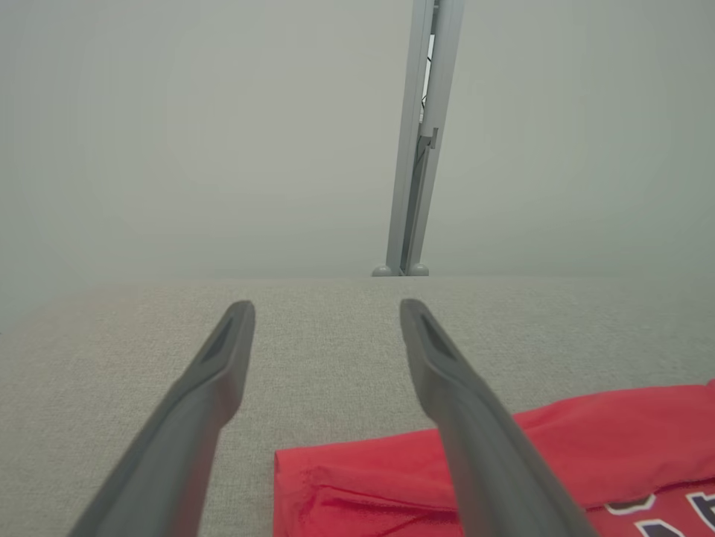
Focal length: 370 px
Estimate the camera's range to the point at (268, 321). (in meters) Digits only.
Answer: 0.345
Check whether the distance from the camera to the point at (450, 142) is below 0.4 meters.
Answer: No.
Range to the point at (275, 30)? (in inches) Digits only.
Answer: 21.5
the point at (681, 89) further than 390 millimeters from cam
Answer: Yes.
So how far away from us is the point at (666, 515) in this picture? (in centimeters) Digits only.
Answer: 19.4
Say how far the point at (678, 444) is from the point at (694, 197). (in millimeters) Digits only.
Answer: 732
